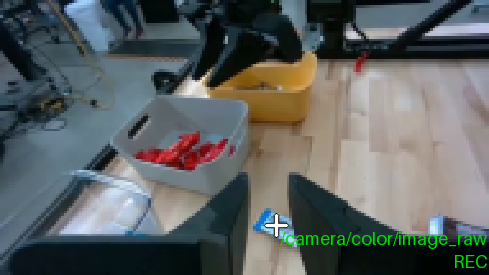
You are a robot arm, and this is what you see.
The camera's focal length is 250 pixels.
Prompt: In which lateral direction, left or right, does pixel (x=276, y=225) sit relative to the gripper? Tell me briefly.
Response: Going by the photo, right.

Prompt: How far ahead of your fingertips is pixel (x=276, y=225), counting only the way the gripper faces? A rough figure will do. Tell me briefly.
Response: Pixel (x=276, y=225): 16 centimeters.

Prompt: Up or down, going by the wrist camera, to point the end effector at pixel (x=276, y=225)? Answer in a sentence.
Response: The answer is down.

